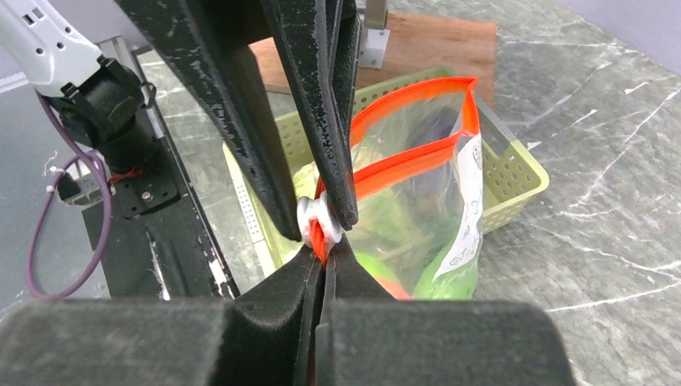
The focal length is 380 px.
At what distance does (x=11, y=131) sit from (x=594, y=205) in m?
0.810

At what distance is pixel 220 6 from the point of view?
0.323ft

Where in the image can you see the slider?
(314, 219)

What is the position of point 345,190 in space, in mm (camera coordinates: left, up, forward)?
(-1, 1, 107)

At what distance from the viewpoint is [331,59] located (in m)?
0.109

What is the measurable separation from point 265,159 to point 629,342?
437 millimetres

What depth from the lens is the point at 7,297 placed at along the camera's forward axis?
424 mm

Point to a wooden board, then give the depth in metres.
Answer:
(426, 44), 0.615 metres

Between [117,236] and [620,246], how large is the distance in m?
0.585

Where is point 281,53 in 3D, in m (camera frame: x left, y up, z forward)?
(0.014, 0.033, 0.091)

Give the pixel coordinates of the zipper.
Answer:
(408, 165)

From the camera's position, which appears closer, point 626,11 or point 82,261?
point 82,261

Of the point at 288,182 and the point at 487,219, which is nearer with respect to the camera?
the point at 288,182

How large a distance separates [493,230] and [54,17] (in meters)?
0.505

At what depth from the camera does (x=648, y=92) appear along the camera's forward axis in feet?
1.814

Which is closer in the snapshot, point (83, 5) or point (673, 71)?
point (673, 71)

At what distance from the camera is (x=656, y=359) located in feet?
1.194

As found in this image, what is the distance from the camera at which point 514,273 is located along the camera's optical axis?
0.416m

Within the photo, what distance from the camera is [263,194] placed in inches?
4.13

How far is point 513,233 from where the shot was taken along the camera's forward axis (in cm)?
44.1
